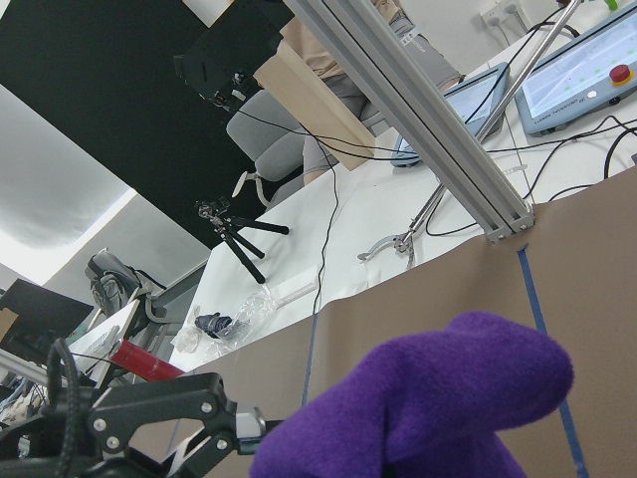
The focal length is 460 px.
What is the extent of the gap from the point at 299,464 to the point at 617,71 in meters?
0.90

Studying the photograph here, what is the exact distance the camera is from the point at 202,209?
1.32 m

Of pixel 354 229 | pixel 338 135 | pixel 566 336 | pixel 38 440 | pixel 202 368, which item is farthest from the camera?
pixel 338 135

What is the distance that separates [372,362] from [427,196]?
3.079 feet

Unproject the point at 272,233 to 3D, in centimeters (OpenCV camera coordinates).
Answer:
(-15.6, -1.3, 151.3)

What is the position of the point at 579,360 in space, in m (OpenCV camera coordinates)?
(0.279, 0.132, 0.492)

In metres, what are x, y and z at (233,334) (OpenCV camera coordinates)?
(-0.238, 0.266, 1.268)

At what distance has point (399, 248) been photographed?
38.57 inches

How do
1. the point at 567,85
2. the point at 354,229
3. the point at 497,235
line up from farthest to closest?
the point at 354,229 > the point at 567,85 > the point at 497,235

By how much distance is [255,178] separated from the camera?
8.397 feet

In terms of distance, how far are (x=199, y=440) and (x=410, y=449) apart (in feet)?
0.55

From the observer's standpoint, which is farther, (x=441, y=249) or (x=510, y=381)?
(x=441, y=249)

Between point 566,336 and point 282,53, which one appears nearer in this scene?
point 566,336

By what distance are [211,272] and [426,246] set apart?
3.154 ft

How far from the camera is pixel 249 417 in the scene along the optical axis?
0.853ft

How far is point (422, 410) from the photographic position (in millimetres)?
129

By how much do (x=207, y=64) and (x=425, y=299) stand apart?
0.86m

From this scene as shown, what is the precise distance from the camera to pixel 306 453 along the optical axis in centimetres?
12.7

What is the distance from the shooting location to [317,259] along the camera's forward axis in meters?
1.21

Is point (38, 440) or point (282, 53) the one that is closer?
point (38, 440)

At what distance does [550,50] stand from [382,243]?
1.829 feet

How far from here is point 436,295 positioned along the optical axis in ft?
2.28

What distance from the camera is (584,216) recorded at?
23.34 inches
